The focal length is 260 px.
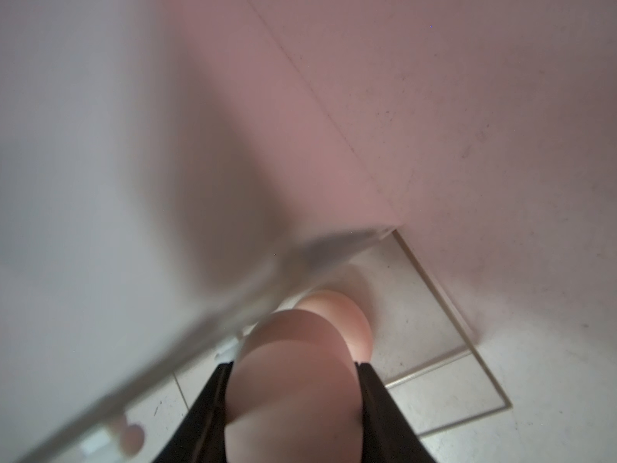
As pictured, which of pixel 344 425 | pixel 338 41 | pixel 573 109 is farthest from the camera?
pixel 338 41

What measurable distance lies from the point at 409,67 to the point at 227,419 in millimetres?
173

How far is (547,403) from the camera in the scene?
0.413ft

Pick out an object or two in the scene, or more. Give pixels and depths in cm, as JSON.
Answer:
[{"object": "pale pink round earphone case", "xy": [292, 404], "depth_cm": 7.3}]

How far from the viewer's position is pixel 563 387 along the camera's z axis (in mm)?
123

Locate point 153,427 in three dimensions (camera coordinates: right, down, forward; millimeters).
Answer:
(-140, 165, 229)

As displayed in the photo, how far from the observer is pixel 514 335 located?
13.0 cm

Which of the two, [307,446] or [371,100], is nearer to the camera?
[307,446]

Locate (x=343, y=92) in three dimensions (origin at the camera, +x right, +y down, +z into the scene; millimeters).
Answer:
(21, -80, 160)

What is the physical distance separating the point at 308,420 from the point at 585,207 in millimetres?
146

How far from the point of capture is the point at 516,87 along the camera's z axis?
12.8cm

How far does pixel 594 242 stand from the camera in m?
0.119

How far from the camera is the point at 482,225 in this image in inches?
5.30

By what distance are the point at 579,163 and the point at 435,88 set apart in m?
0.072

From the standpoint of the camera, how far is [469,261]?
13.7 cm

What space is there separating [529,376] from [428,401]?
0.161 ft

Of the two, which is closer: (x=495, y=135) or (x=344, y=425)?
(x=344, y=425)

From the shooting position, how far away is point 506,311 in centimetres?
13.1
